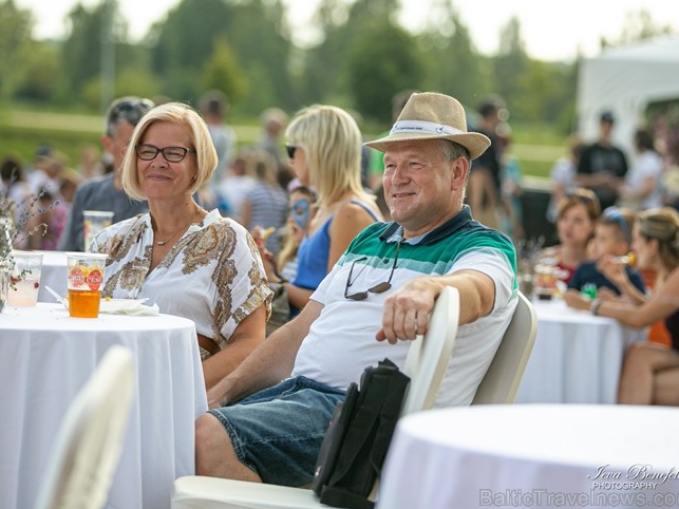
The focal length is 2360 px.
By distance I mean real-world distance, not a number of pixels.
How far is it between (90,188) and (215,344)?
4732mm

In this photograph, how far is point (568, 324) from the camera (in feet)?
41.0

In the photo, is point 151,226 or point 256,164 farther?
point 256,164

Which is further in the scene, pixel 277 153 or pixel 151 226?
pixel 277 153

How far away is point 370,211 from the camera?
1067cm

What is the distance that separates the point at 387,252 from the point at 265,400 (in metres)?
0.61

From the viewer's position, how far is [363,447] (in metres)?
5.99

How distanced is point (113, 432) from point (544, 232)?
26829 mm

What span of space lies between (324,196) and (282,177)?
12.1m

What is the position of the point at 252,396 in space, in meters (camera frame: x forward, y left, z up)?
(7.74, 0.28, -0.46)

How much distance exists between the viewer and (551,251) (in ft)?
49.7

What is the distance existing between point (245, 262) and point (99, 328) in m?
1.99

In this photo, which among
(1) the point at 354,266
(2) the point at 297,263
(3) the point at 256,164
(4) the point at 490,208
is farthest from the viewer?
(3) the point at 256,164

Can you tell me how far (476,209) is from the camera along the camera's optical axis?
69.9 feet

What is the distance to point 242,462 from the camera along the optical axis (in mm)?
6931

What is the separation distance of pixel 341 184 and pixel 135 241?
91.7 inches

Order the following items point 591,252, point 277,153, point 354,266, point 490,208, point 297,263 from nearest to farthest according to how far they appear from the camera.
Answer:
point 354,266
point 297,263
point 591,252
point 490,208
point 277,153

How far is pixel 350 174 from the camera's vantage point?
436 inches

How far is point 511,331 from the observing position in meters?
6.80

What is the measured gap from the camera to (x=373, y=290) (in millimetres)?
7274

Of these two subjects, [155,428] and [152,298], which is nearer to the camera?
[155,428]

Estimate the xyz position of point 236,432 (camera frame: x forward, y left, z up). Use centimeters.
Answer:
(698, 31, -53)

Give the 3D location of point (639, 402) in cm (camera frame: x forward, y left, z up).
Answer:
(1337, -169, -84)
